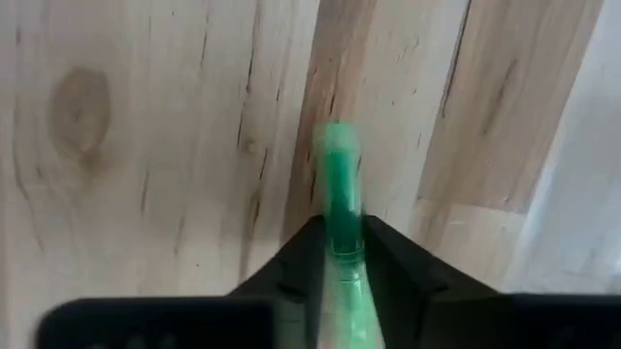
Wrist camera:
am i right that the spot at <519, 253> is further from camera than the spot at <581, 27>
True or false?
True
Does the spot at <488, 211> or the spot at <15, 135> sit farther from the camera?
spot at <488, 211>
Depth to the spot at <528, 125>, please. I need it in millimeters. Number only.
96
